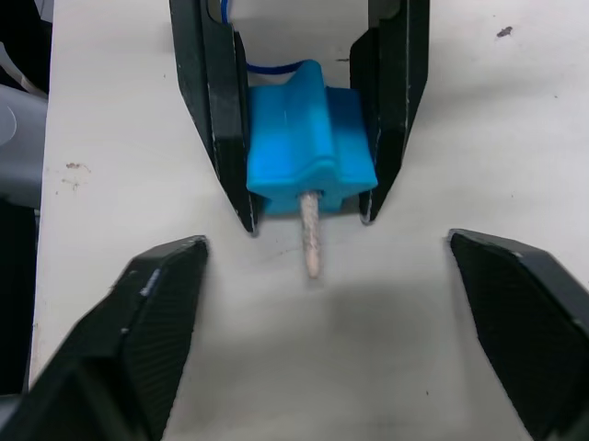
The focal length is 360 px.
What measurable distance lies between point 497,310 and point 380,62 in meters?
0.066

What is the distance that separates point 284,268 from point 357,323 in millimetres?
25

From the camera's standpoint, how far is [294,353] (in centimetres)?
9.7

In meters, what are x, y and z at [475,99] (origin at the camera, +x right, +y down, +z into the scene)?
(0.061, -0.040, 0.120)

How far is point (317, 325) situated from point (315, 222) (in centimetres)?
2.9

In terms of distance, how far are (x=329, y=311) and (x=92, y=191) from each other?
80 mm

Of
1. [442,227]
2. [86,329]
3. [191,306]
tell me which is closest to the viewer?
[86,329]

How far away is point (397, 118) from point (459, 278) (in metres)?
0.049

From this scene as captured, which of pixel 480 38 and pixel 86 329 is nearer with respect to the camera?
pixel 86 329

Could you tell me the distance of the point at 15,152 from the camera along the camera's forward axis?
27.3 centimetres

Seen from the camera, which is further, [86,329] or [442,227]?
[442,227]

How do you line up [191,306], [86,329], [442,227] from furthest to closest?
1. [442,227]
2. [191,306]
3. [86,329]

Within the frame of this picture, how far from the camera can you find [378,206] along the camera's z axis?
0.335 ft

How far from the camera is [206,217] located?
11.0 centimetres

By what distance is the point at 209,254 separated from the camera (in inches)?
4.15

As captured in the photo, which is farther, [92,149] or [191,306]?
[92,149]

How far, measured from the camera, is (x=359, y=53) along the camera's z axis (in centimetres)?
10.5

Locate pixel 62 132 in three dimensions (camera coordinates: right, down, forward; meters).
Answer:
(-0.076, -0.028, 0.118)

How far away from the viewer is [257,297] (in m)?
0.103

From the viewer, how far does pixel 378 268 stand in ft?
0.342

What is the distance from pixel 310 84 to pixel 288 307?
0.060 metres

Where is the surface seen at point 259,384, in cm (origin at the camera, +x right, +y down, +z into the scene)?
(-0.9, 4.4, 9.5)

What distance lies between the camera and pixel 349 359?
0.096 meters
